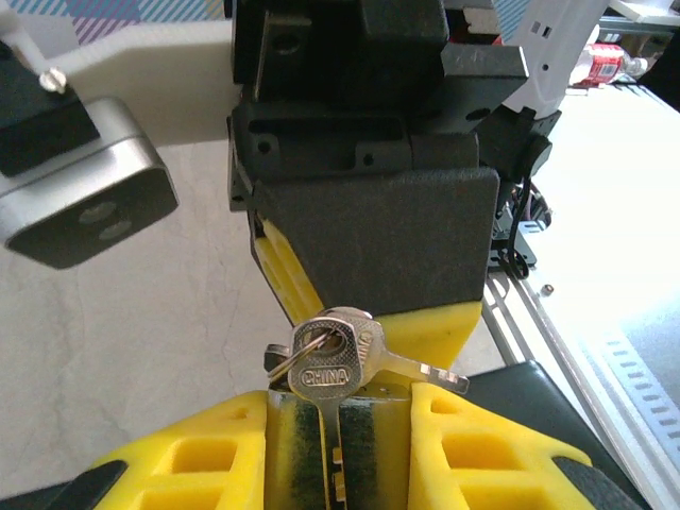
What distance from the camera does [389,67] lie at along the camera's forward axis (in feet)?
0.292

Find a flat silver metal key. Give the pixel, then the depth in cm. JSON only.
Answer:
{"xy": [323, 369], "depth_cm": 7.9}

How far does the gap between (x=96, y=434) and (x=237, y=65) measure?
298 mm

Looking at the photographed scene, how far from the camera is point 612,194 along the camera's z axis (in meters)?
0.582

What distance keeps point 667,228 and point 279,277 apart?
627mm

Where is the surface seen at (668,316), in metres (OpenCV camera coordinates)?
(0.360, 0.064, 0.444)

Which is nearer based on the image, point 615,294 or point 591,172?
point 615,294

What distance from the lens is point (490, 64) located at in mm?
95

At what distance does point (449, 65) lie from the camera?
0.090 metres

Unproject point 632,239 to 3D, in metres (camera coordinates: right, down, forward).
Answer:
(0.378, -0.021, 0.522)

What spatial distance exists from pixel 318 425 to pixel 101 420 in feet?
0.947

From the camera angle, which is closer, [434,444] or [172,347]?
[434,444]

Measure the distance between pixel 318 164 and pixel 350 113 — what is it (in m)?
0.015

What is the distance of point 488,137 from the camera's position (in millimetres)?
408

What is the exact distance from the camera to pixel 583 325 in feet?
1.372

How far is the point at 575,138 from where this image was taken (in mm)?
677

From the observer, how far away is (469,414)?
3.02 inches

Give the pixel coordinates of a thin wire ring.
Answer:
(307,349)

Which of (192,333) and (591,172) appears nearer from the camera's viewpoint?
(192,333)
